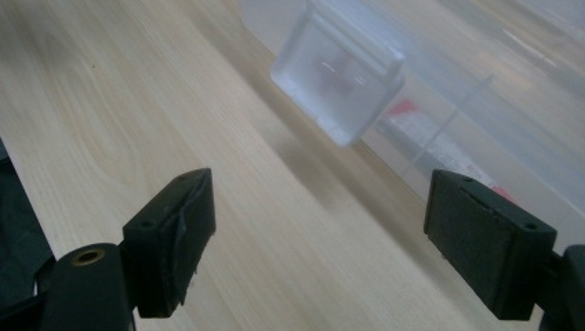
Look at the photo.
Operator: The point at [337, 76] is how far from point [384, 68], in millimeters? Roughly is fine.
Robot: approx. 31 millimetres
Operator: The point at [337, 76] nearer to the lens than point [462, 255]?
Robot: nope
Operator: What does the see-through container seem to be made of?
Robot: It seems to be made of clear plastic.
Operator: how far away is point [330, 214] from the camera in this shot
I need it in millimeters. Roughly is fine.
Robot: approx. 201 millimetres
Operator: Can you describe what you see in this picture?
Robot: My two dark gripper fingers are open above a light wood-grain surface, with a clear compartmented container holding something with a red and white label near the top right.
